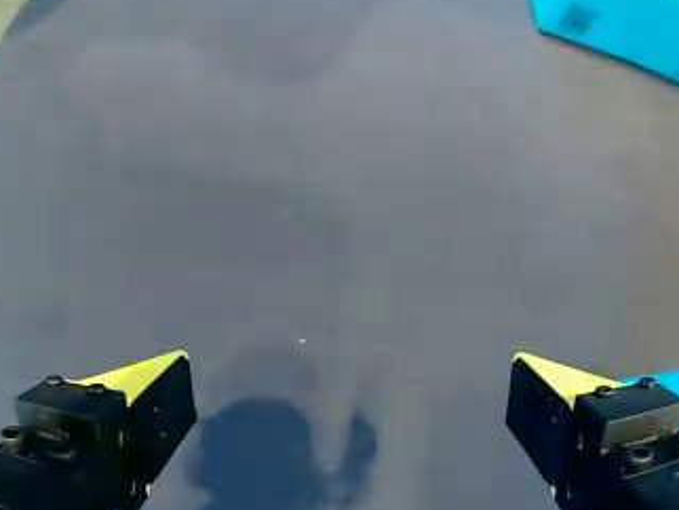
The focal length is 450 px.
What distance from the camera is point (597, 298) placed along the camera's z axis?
369 mm

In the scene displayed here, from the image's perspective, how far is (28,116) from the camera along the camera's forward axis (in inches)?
13.51

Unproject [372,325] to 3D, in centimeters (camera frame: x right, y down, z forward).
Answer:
(2.5, 5.5, 33.9)

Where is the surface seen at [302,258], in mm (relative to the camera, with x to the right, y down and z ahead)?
(-29, 3, 346)

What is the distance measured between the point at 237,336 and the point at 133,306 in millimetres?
85

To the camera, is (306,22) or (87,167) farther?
(306,22)

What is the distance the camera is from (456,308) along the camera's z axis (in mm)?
350

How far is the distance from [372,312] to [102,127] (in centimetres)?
28.8

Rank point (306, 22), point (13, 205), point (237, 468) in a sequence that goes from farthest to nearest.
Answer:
point (306, 22)
point (13, 205)
point (237, 468)

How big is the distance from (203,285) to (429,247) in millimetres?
183

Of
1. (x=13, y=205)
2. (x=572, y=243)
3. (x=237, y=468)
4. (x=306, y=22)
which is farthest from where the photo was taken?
(x=306, y=22)

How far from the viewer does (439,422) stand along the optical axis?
0.324 meters

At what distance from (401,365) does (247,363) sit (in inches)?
4.56

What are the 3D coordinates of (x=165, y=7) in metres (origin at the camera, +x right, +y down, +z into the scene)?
(-0.191, -0.259, 0.396)

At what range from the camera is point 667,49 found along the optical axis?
425mm

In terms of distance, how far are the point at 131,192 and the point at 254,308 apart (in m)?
0.142

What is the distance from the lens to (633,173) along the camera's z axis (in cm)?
41.7

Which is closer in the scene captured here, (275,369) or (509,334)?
(275,369)

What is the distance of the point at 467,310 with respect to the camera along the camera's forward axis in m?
0.351

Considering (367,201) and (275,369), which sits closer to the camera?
(275,369)

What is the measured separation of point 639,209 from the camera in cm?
40.4

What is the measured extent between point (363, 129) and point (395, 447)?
0.882ft

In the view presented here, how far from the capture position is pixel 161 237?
0.335 m
